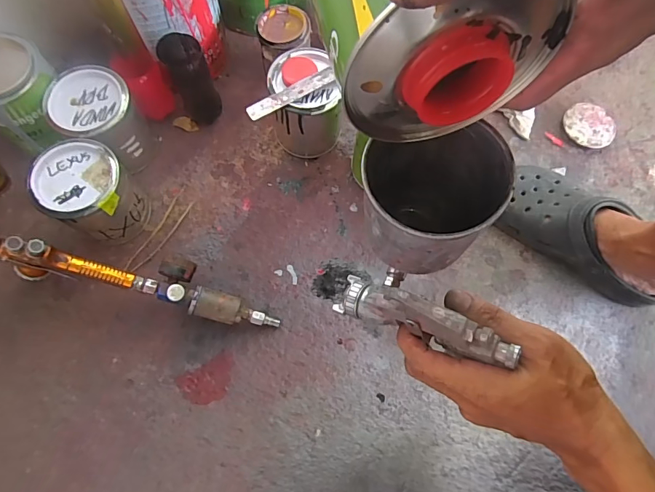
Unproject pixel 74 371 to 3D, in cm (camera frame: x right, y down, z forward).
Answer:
(-32.3, 16.0, 52.4)

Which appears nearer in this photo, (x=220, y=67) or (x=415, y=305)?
(x=415, y=305)

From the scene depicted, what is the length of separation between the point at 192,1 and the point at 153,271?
0.356m

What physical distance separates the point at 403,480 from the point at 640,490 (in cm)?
29.3

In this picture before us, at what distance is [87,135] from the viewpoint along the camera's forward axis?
503 mm

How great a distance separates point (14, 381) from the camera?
1.725 feet

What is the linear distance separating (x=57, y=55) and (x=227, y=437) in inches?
25.12

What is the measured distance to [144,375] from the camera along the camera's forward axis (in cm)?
52.4

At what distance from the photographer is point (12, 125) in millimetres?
528

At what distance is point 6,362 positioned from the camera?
533 mm

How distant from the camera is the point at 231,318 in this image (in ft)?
1.684

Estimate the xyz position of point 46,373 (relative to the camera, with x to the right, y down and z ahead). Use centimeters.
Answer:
(-36.0, 16.4, 52.6)

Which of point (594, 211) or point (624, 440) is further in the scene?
point (594, 211)

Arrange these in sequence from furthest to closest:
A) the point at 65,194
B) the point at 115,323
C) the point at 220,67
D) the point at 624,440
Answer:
1. the point at 220,67
2. the point at 115,323
3. the point at 65,194
4. the point at 624,440

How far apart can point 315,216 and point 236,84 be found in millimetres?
258

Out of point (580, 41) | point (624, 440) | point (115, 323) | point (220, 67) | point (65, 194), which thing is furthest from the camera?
point (220, 67)

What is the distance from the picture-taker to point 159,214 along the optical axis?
591 millimetres

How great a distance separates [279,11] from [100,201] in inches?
13.99

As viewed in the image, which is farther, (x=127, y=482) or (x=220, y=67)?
(x=220, y=67)

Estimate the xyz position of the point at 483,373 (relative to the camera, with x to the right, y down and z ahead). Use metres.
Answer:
(0.105, 0.085, 0.276)

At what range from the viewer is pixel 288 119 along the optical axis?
539 millimetres

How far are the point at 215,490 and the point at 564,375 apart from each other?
413 millimetres

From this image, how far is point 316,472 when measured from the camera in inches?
19.24
